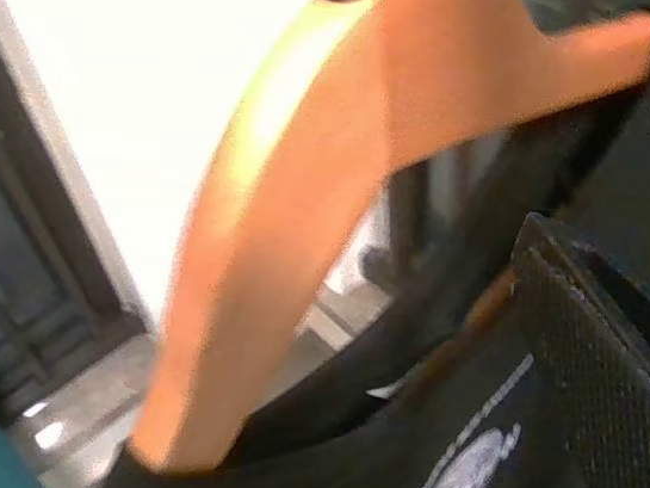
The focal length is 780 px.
Of the spot at (123, 226) and the spot at (31, 408), the one sitting further away is the spot at (31, 408).
In this image, the depth of the spot at (68, 160) is roughly 114 cm.
In the depth comparison of the spot at (6, 195) and the spot at (55, 59), the closer one is the spot at (55, 59).
The distance between the lens and the spot at (10, 338) is 138 cm.
